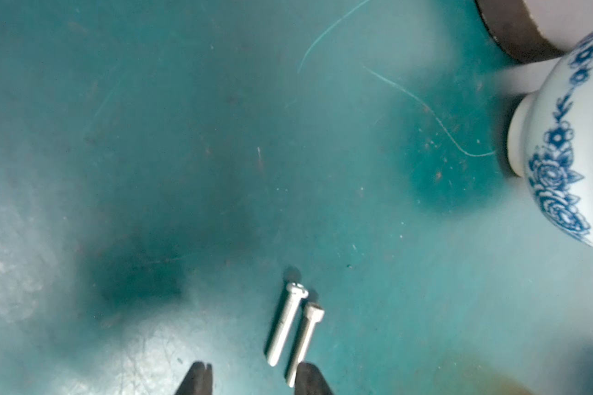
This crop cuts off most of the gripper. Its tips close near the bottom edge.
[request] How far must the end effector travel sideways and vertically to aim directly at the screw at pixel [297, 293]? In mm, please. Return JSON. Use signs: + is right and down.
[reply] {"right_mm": 17, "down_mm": -1}
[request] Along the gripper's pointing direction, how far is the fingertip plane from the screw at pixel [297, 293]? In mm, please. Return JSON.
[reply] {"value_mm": 36}
